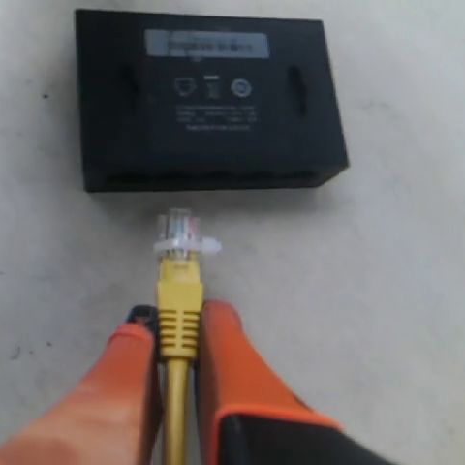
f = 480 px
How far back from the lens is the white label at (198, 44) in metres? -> approx. 0.15 m
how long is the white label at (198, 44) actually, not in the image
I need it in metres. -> approx. 0.04 m
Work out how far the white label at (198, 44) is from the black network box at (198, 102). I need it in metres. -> approx. 0.02 m
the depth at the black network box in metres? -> approx. 0.15 m
